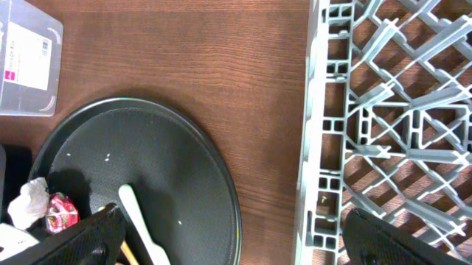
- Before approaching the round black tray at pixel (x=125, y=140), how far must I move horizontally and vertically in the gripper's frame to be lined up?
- 16.7 cm to the left, then 9.2 cm down.
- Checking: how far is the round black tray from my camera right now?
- 36.4 cm.
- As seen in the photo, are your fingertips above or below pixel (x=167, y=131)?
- Below.
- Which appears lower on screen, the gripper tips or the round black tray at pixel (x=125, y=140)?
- The gripper tips.
